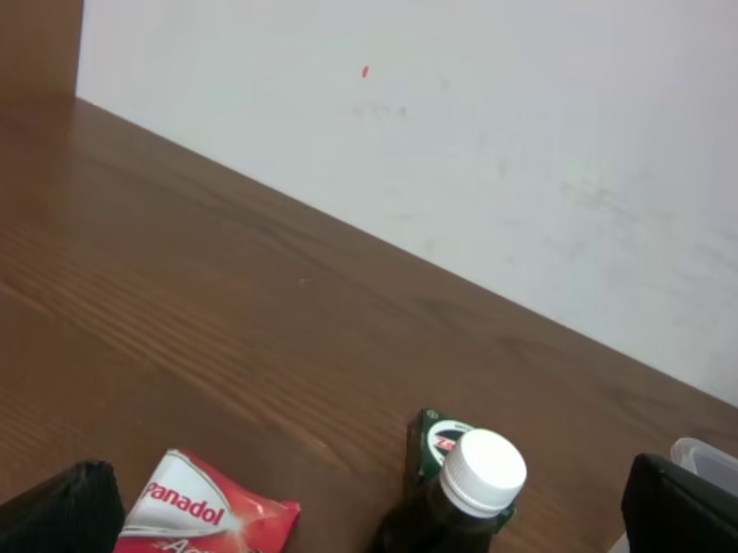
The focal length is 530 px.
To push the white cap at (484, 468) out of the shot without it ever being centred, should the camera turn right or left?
left

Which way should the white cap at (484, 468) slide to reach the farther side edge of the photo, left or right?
left

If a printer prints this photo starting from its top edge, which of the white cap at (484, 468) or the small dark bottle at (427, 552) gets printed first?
the white cap

